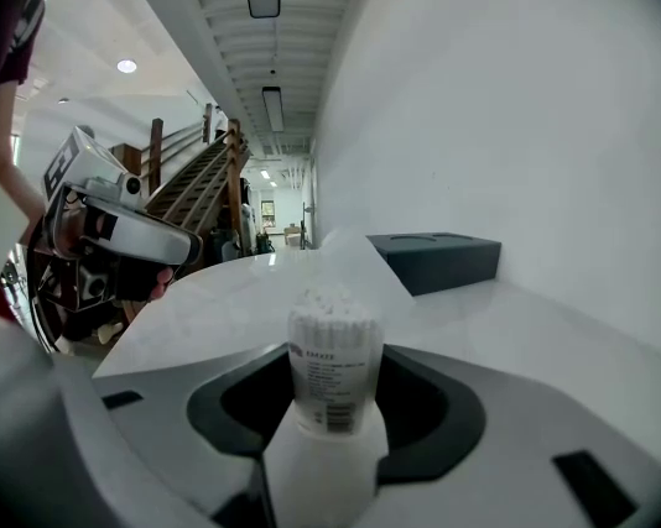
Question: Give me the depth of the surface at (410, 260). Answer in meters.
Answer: 0.235 meters

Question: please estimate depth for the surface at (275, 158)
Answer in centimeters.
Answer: 322.4 centimeters

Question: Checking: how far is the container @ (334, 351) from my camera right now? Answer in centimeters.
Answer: 7.9 centimeters

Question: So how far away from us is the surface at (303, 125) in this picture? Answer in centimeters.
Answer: 275.3 centimeters

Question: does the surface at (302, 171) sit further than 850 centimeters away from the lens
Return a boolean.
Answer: False

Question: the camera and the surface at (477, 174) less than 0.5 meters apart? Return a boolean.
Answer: True

